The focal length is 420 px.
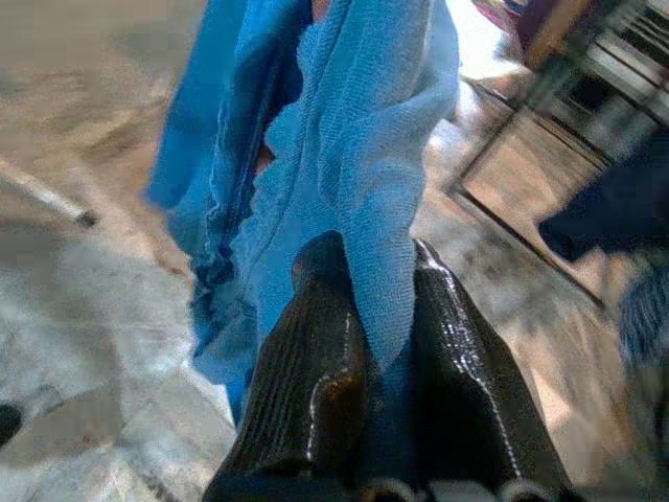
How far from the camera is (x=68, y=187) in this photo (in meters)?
0.957

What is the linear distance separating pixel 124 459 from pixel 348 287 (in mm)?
825

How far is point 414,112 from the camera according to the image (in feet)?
0.245

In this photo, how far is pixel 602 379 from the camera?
108.4 cm

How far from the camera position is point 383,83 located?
0.245 feet

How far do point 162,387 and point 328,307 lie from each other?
2.752 ft

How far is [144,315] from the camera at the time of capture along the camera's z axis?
85.5 centimetres

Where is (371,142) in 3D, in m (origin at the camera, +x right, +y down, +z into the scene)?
(0.006, -0.018, 0.072)

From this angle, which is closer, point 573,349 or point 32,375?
point 32,375

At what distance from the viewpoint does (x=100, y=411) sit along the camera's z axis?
2.454 ft

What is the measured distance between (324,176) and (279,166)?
4.2 centimetres

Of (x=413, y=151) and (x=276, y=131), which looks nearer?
(x=413, y=151)

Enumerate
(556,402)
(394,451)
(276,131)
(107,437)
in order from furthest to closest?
1. (556,402)
2. (107,437)
3. (276,131)
4. (394,451)

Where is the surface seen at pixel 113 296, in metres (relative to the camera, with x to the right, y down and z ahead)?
(-0.448, 0.098, 0.860)

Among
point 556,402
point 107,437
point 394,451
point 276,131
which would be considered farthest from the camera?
point 556,402

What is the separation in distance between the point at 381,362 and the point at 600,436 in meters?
1.186

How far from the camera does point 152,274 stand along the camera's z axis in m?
0.903

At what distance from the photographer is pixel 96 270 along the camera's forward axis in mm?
878

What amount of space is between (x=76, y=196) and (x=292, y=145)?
1.022 meters

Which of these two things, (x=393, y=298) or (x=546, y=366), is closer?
(x=393, y=298)

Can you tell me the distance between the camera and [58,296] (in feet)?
2.731

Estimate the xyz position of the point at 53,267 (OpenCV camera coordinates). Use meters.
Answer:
(-0.568, 0.039, 0.857)

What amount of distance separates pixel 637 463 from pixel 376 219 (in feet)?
4.091
